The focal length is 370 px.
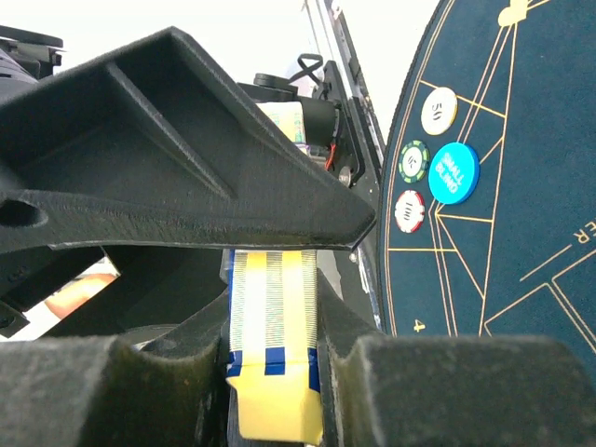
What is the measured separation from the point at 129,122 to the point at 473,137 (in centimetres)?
26.1

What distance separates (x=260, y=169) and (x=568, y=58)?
22.7 cm

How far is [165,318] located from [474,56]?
292 mm

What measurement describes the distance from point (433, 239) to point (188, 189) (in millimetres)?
270

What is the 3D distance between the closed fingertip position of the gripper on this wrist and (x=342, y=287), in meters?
0.34

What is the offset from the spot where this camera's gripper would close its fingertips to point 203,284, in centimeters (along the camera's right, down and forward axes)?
(-3.4, 0.4, 0.1)

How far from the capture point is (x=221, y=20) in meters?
0.65

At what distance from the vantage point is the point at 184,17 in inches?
24.94

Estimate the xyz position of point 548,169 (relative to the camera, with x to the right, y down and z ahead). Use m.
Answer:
(0.157, -0.036, 0.228)

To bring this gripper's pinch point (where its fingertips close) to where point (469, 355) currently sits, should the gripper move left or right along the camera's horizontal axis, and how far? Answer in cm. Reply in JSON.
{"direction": "right", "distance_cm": 2.1}

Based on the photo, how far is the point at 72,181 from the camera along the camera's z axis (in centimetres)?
9.4

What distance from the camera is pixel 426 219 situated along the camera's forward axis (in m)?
0.33

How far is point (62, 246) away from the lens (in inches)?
3.48

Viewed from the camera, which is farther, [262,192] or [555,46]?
[555,46]

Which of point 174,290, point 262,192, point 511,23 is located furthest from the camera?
point 511,23

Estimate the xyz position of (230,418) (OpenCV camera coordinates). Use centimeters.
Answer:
(-1.6, 4.3, 8.1)

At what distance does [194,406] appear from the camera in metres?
0.06

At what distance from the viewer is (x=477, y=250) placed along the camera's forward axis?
0.912ft

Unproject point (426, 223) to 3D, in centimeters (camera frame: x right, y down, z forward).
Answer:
(11.4, -0.3, 33.1)

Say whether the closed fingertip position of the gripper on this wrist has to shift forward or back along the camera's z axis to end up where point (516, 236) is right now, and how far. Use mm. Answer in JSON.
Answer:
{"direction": "forward", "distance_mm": 99}

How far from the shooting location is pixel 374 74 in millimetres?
426

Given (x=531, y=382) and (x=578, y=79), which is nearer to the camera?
(x=531, y=382)

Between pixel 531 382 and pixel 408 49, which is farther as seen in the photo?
pixel 408 49

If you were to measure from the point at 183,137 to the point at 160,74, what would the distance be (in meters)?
0.02

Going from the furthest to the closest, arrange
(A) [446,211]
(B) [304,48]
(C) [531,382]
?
(B) [304,48] > (A) [446,211] > (C) [531,382]

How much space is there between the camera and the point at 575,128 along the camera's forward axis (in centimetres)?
21.4
